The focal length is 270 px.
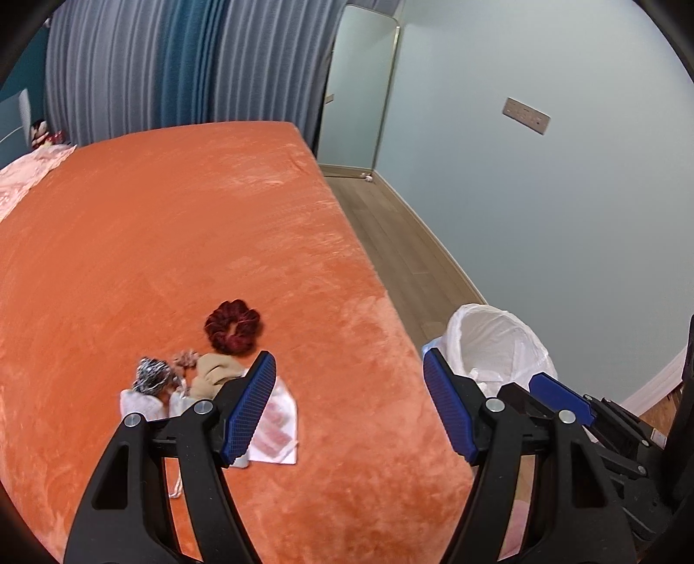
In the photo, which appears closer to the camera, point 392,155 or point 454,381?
point 454,381

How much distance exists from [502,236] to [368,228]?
2.465ft

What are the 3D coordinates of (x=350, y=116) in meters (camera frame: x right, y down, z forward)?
(0.017, -1.267, 1.766)

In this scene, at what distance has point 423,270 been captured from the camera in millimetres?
1355

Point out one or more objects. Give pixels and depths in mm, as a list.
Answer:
- tan wad [215, 369]: 260 mm
- crumpled silver-black ball [152, 375]: 235 mm
- dark red scrunchie [233, 326]: 342 mm
- bin [499, 343]: 486 mm
- orange bed cover [174, 242]: 446 mm

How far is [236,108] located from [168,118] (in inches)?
19.76

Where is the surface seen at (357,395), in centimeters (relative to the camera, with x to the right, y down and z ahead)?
(1.1, 14.4, 31.9)

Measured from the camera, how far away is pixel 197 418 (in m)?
0.068

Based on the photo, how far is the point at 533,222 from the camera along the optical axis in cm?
88.5

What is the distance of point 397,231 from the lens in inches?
61.79

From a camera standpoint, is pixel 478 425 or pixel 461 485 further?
pixel 461 485

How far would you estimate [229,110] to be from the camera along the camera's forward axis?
1.432 meters

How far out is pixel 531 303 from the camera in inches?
36.78

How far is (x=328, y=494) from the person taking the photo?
0.723ft

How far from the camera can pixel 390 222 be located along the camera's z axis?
162.8cm

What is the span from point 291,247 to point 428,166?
1286 millimetres

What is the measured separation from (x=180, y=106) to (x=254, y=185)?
1.414 meters

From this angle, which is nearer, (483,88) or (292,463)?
(292,463)
